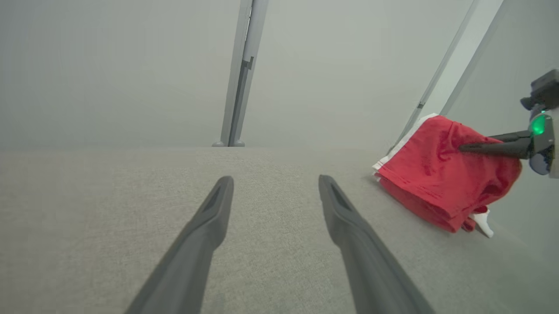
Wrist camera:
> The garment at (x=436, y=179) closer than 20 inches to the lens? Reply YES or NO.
YES
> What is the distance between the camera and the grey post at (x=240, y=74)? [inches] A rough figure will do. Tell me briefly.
Maybe 24 inches.
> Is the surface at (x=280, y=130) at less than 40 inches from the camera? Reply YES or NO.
YES
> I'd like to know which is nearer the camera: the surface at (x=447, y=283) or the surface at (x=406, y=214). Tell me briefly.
The surface at (x=447, y=283) is closest.
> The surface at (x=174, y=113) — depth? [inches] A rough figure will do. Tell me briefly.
I'd estimate 22 inches.
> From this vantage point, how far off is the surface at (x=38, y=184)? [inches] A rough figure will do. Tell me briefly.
It's 8 inches away.
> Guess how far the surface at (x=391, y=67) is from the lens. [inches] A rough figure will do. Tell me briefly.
Close to 35 inches.
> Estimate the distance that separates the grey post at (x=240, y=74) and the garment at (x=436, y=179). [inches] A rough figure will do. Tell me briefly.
roughly 21 inches
